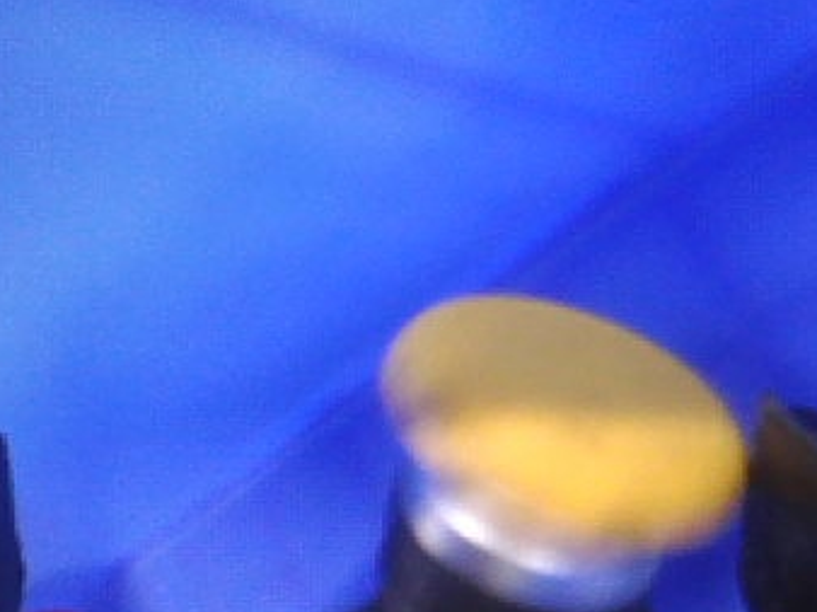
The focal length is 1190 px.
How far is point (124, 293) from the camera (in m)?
0.136
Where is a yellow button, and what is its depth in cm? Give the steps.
Location: (532, 405)
Endpoints: (513, 527), (613, 325)
Size in pixels = sqrt((613 - 513)**2 + (527 - 325)**2) = 225 px
Physical size ~ 2.6 cm
Depth = focal length * physical size / size in pixels = 1190 * 2.6 / 225 = 13.8 cm
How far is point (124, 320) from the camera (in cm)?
14.1
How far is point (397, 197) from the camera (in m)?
0.140
